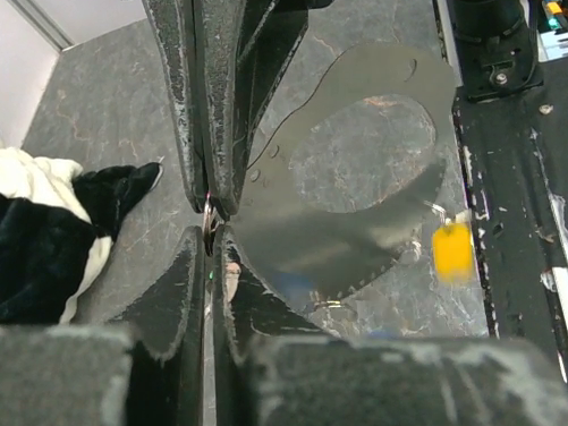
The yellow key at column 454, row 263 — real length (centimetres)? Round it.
6
